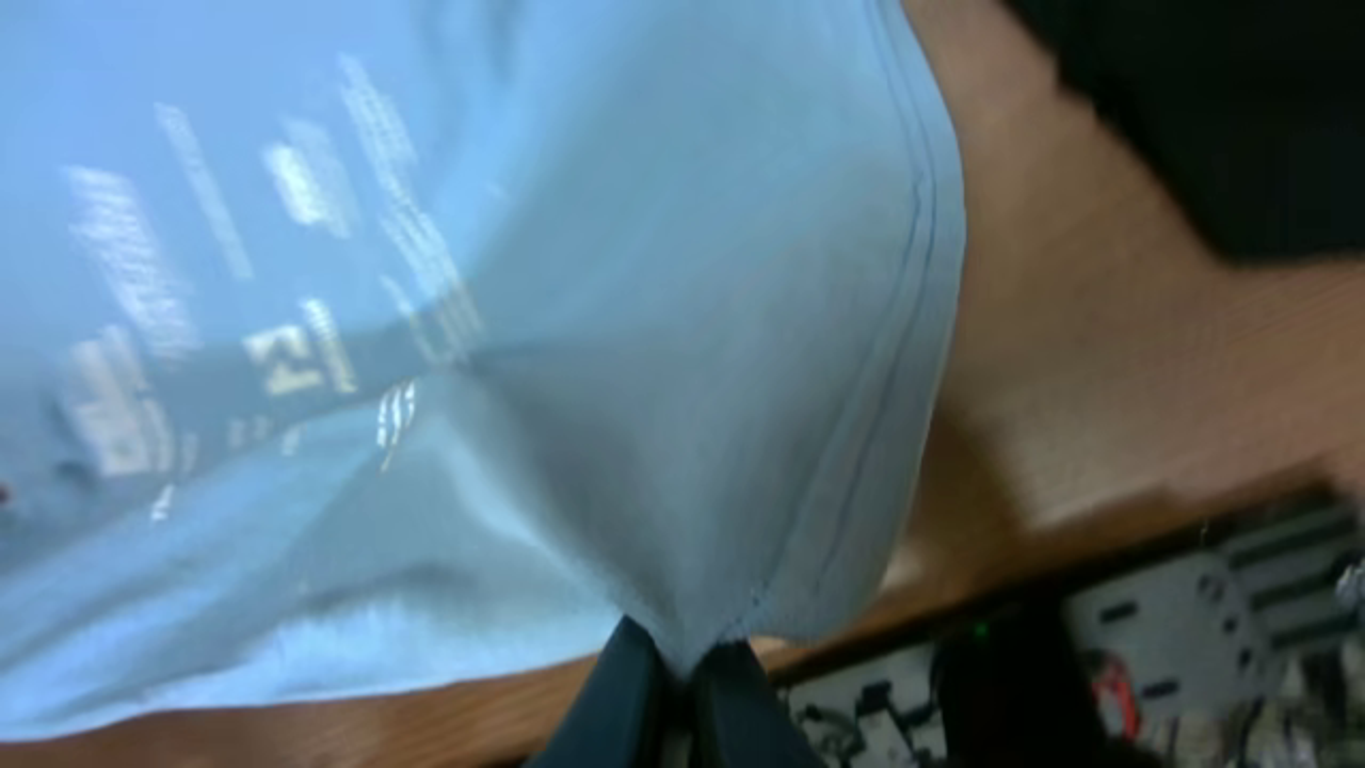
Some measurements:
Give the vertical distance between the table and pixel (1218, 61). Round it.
It's 2cm up.
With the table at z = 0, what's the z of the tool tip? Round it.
The tips are 24cm up.
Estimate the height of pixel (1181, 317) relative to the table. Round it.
It's 0cm up.
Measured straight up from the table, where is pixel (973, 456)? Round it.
Its height is 0cm.
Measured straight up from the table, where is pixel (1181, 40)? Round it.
It's 2cm up.
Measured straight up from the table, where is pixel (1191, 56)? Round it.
It's 2cm up.
